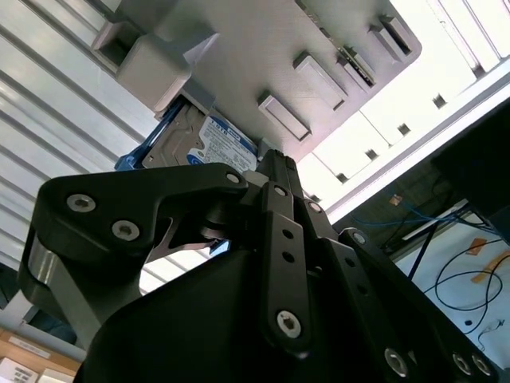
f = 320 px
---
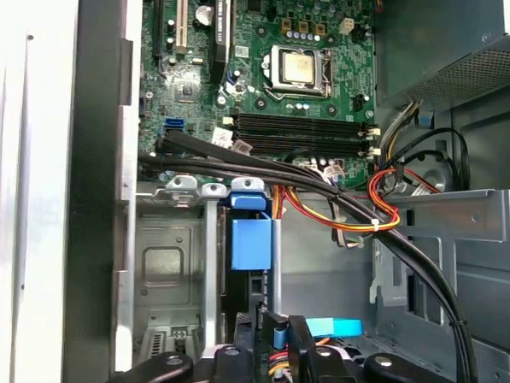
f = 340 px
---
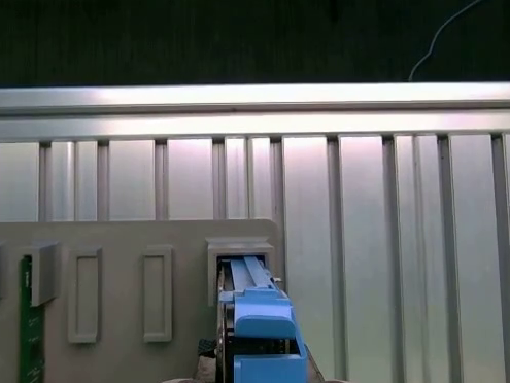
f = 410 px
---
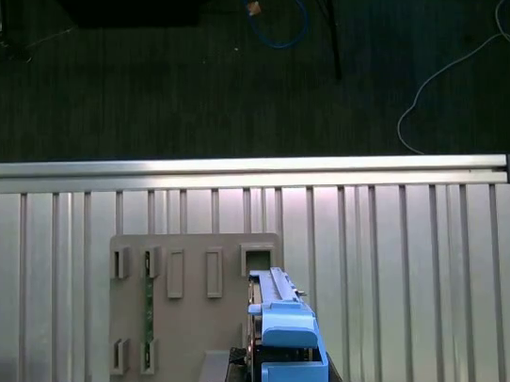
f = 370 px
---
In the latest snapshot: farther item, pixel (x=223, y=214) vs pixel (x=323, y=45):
pixel (x=323, y=45)
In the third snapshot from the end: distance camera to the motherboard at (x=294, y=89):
334 mm
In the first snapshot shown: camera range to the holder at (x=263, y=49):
276 mm
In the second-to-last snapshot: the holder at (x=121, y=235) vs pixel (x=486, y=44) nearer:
the holder at (x=121, y=235)
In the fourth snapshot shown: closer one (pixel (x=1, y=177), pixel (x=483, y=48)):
pixel (x=1, y=177)
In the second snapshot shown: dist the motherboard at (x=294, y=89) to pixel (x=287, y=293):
203 mm
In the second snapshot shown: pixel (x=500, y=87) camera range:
319 mm
